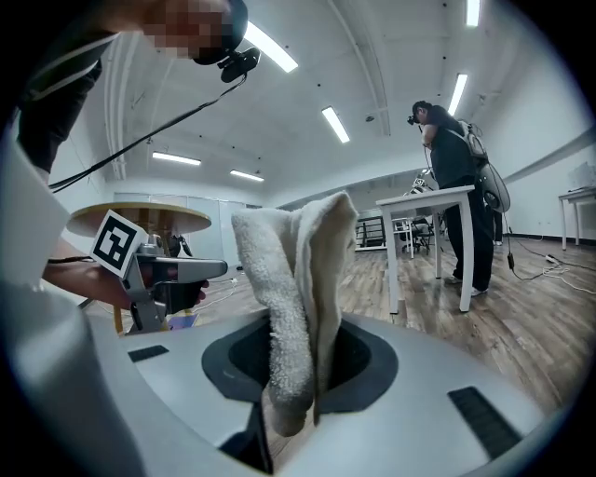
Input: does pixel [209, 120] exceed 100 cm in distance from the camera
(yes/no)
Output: yes
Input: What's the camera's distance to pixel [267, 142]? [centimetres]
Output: roughly 362.9 cm
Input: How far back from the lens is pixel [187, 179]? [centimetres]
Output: roughly 342.0 cm
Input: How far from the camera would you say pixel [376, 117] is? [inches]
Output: roughly 106.7 in
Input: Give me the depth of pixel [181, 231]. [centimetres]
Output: roughly 54.4 cm
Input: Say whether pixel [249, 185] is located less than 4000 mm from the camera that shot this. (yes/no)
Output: no
